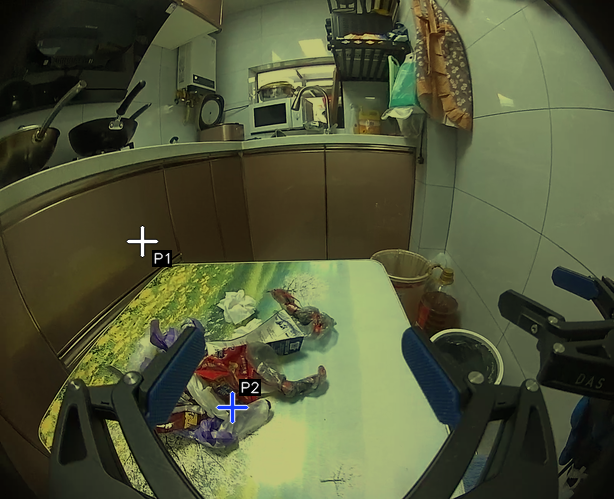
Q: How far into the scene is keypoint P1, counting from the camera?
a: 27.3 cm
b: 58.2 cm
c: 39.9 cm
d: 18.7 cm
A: b: 58.2 cm
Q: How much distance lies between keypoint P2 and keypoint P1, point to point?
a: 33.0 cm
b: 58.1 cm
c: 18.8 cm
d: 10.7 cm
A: b: 58.1 cm
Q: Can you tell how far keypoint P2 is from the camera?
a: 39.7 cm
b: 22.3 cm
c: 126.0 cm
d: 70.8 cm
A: b: 22.3 cm
